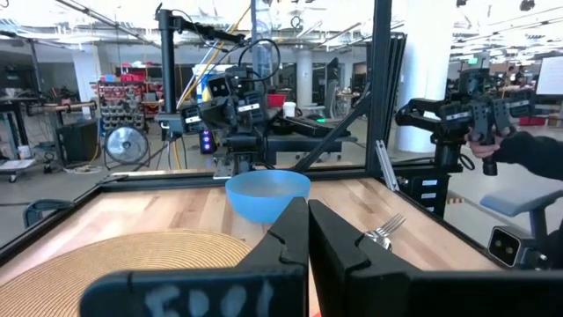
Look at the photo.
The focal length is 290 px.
Which is farther from the spot the photo was taken from, point (296, 246) or point (144, 58)?
Answer:
point (144, 58)
Say the depth of point (427, 64). Measure in m.
Answer:
3.41
Give me the range from the camera to point (53, 139). Measure in m.
Answer:
3.36
